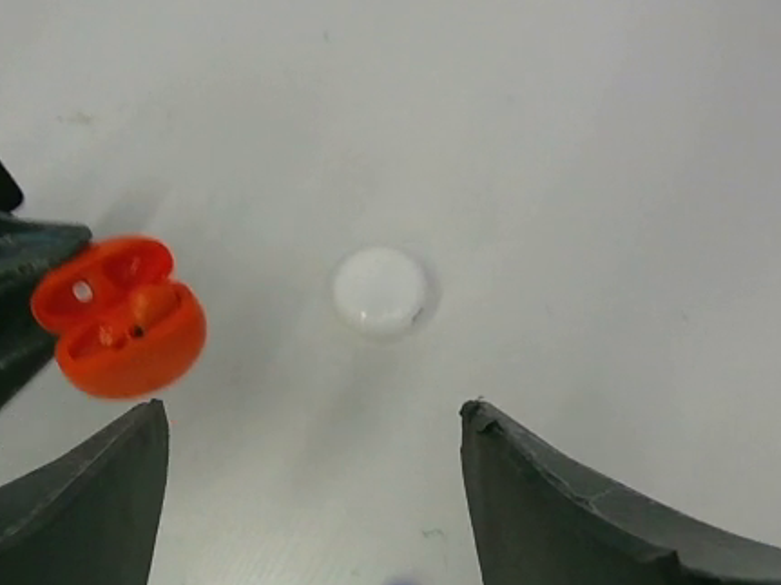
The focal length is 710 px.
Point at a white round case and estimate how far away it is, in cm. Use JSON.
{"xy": [381, 288], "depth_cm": 35.1}
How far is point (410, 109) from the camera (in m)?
0.42
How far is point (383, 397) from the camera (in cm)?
34.8
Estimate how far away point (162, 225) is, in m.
0.42
